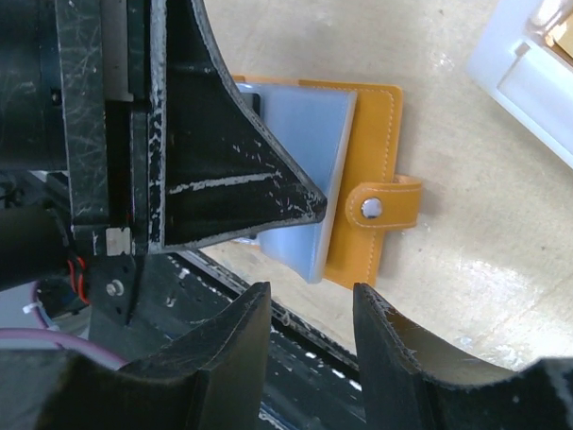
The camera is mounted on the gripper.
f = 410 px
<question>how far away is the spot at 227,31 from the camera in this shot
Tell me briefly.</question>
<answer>Estimated at 9.6 inches.</answer>
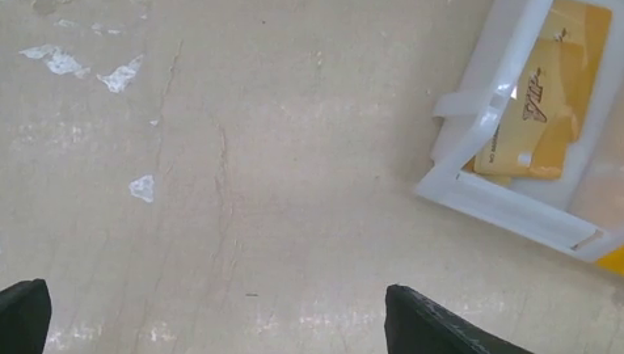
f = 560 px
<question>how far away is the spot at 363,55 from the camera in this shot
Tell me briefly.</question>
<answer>Estimated at 14.3 inches.</answer>
